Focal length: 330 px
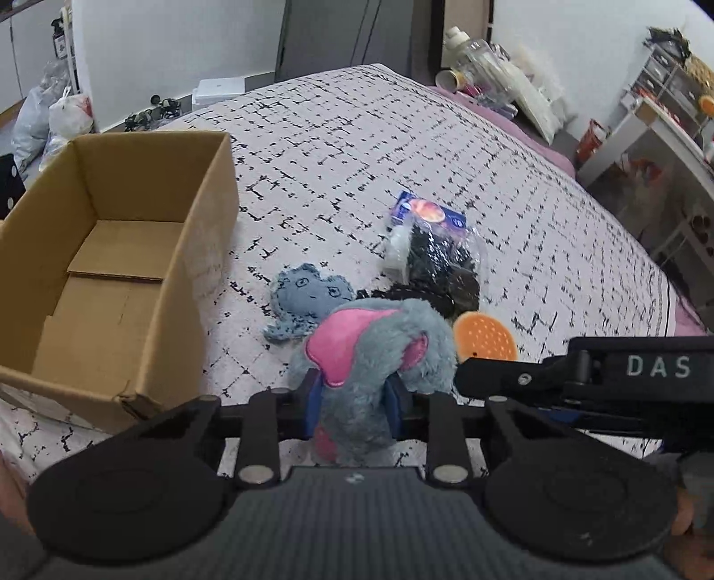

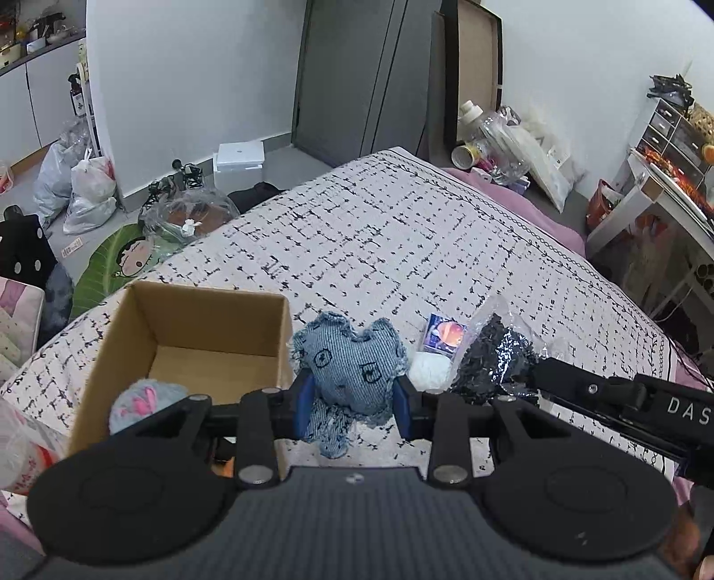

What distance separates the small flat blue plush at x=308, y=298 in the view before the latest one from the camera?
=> Estimated at 229 millimeters.
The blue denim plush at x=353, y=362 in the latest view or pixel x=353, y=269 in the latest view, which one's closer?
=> The blue denim plush at x=353, y=362 in the latest view is nearer.
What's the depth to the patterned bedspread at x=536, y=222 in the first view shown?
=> The depth is 367 millimeters.
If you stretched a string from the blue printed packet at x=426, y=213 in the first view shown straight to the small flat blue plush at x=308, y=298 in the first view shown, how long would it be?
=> roughly 144 millimeters
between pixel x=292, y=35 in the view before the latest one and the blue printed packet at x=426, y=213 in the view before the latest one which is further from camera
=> I think pixel x=292, y=35 in the view before the latest one.
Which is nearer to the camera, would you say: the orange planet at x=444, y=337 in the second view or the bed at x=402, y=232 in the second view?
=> The orange planet is closest.
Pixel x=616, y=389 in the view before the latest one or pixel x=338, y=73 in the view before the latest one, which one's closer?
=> Closer: pixel x=616, y=389 in the view before the latest one
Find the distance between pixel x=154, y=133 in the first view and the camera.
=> The camera is 194 millimeters from pixel x=154, y=133 in the first view.
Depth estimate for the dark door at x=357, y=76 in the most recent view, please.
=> About 1149 millimeters.
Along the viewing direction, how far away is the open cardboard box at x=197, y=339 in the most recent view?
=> About 305 millimeters from the camera.
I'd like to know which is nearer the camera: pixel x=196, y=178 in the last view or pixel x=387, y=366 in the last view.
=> Pixel x=387, y=366 in the last view is nearer.
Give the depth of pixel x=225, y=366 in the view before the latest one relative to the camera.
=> Around 211 millimeters.
